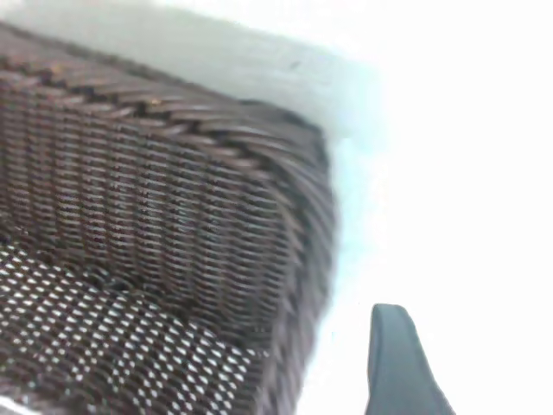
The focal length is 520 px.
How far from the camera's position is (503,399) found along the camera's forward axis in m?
0.28

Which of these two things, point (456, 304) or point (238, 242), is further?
point (238, 242)

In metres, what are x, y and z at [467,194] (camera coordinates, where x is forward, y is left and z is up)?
(0.249, -0.092, 0.008)

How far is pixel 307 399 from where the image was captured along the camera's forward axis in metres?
0.34

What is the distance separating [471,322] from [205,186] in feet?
0.54

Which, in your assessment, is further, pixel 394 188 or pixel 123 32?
pixel 123 32

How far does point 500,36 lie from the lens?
0.722ft

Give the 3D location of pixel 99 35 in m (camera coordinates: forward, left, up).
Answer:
(0.301, 0.098, 0.101)

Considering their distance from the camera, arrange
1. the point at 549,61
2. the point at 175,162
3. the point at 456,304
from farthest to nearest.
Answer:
1. the point at 175,162
2. the point at 456,304
3. the point at 549,61

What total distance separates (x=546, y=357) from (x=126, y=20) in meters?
0.28

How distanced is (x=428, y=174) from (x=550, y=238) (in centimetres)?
6.1

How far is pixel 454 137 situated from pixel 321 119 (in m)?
0.06

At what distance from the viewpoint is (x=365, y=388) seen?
0.32 m

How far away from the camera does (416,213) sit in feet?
0.86

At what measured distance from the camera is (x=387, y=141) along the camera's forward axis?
0.839ft

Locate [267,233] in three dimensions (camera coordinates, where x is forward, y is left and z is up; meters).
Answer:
(0.298, 0.002, -0.012)

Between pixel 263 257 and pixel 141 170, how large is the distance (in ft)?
0.30

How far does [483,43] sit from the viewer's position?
0.22 m

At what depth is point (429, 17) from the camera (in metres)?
0.23

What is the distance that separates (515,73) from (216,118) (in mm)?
135

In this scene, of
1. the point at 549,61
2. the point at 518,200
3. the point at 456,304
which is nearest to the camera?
the point at 549,61

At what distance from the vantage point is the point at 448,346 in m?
0.28

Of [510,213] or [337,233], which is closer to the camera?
[510,213]
